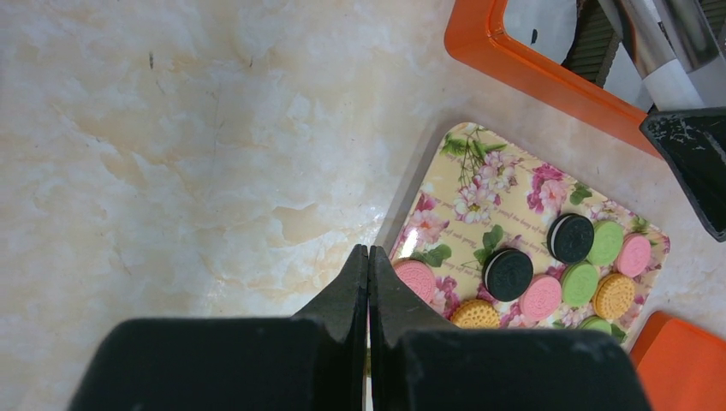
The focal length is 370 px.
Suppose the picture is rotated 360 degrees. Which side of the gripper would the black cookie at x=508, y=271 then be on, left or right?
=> right
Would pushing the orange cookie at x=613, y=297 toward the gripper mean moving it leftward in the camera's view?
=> yes
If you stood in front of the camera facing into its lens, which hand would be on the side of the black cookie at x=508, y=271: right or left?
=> left
